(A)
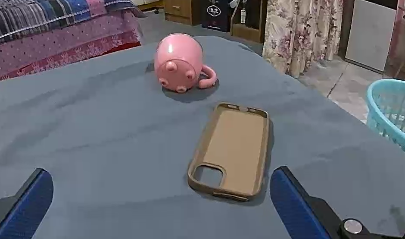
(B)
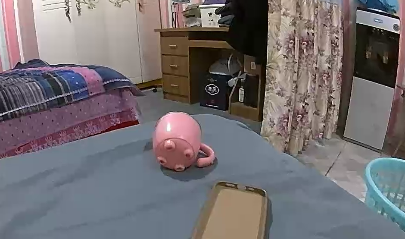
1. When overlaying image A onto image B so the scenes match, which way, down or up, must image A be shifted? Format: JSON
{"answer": "down"}
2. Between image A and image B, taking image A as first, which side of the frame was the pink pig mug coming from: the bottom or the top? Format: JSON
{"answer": "the top"}
